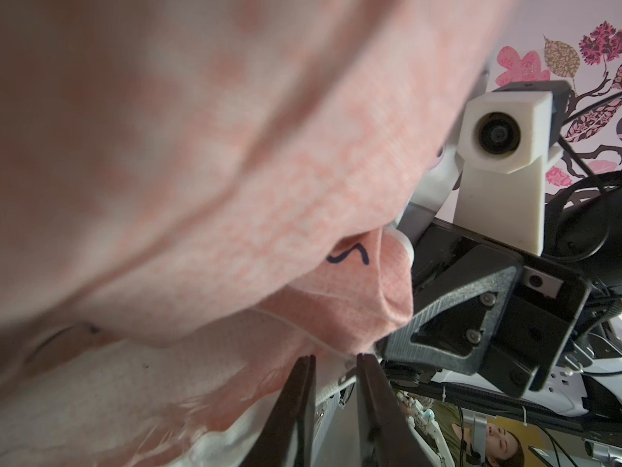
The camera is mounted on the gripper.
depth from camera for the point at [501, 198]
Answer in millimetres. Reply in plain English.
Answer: About 135 mm.
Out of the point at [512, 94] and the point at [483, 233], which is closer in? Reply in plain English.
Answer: It's the point at [512, 94].
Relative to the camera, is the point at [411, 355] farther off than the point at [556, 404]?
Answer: no
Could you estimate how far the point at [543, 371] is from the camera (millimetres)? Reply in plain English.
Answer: Estimated at 127 mm.
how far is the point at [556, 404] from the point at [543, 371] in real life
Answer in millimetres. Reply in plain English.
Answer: About 308 mm, straight-line.
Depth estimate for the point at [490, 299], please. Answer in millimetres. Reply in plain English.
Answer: It's roughly 124 mm from the lens.
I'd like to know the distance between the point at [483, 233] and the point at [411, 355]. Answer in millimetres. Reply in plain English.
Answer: Estimated: 88 mm.
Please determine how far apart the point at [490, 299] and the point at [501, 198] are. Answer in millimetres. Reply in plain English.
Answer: They're about 52 mm apart.
